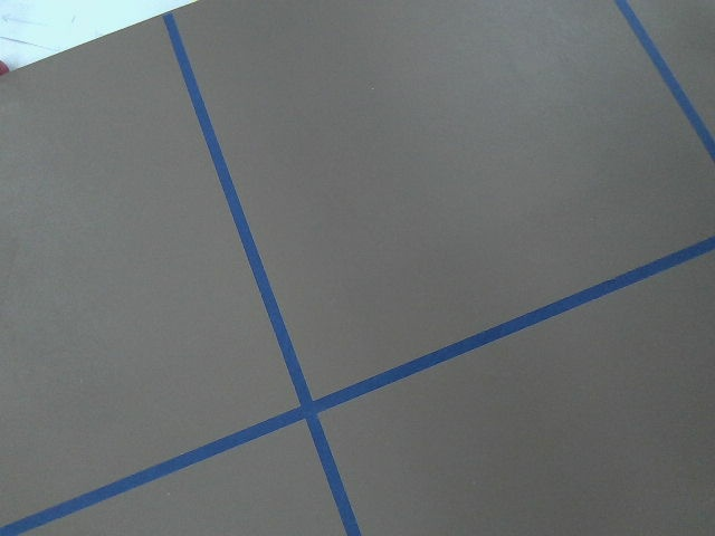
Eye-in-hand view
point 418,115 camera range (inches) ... 18.4
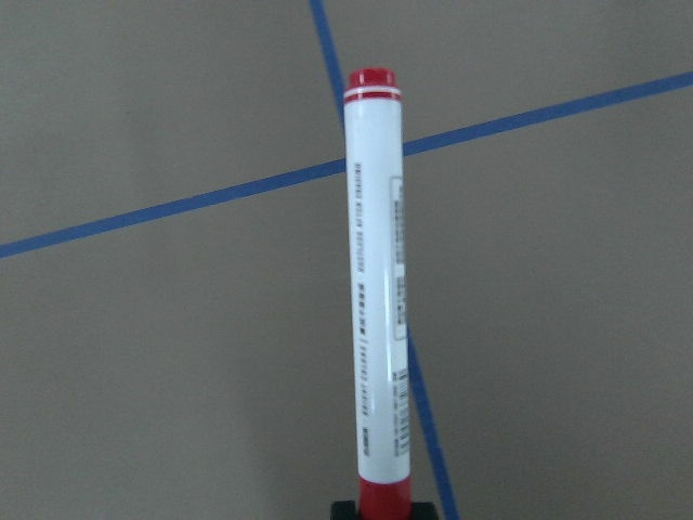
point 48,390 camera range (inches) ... 15.8
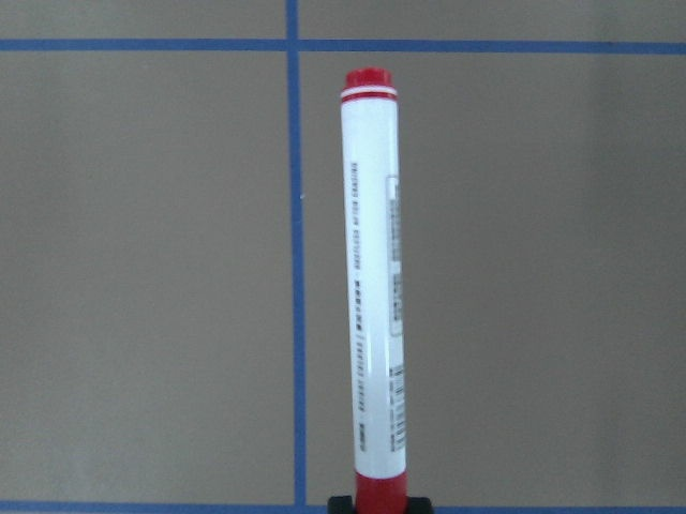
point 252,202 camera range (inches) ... 16.7
